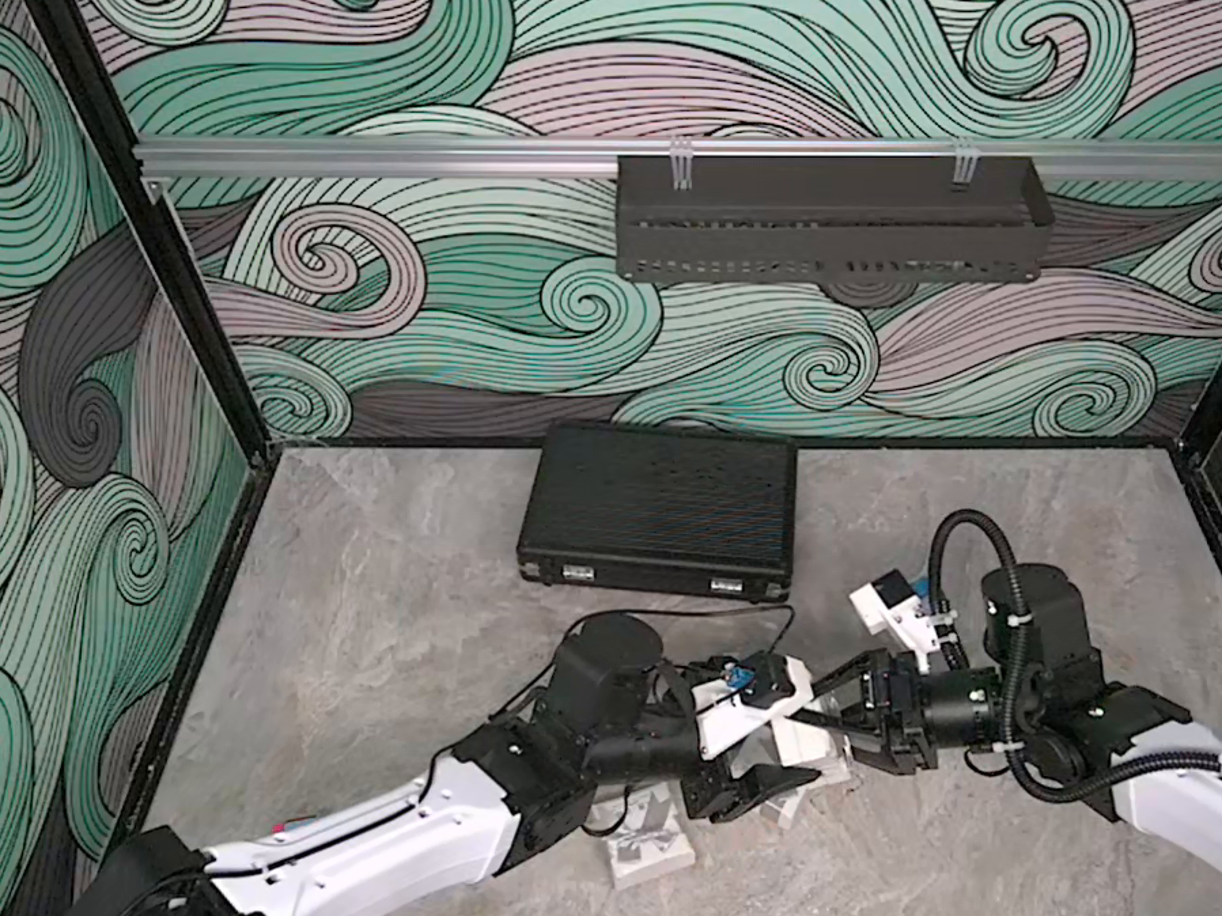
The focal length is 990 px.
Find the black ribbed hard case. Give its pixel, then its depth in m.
(673, 507), 1.167 m
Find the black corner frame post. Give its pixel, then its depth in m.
(248, 434), 1.237 m
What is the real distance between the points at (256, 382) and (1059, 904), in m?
1.048
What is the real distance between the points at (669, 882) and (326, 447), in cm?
71.5
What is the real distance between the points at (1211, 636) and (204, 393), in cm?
116.4
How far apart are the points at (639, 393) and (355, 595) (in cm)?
41.2
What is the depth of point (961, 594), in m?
1.088
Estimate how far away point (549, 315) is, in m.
1.150
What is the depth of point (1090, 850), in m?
0.903
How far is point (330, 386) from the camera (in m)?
1.223
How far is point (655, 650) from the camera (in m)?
0.652
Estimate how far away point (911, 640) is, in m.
0.751
